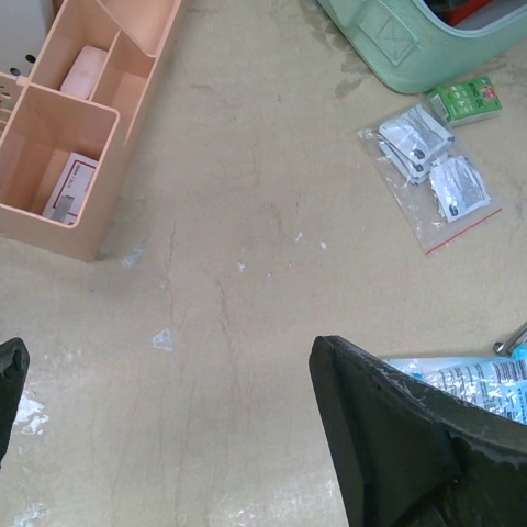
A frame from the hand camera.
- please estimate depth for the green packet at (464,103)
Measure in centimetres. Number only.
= 41.1
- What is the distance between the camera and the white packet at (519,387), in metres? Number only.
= 0.355
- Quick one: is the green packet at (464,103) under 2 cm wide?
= no
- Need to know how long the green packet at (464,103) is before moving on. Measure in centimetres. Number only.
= 5.7
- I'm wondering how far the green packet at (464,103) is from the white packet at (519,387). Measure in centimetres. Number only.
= 24.1
